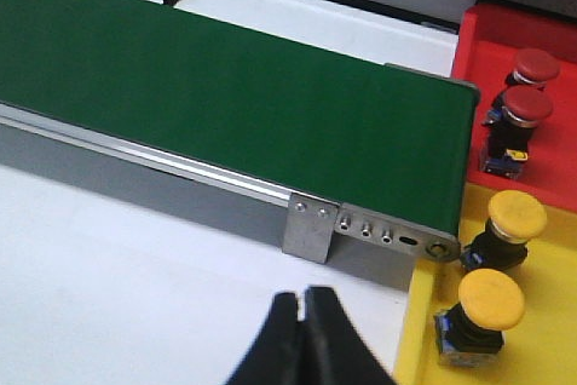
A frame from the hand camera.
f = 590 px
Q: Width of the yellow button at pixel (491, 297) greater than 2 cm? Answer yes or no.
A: yes
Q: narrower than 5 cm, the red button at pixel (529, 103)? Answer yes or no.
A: yes
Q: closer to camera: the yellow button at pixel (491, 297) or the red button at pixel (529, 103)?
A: Closer: the yellow button
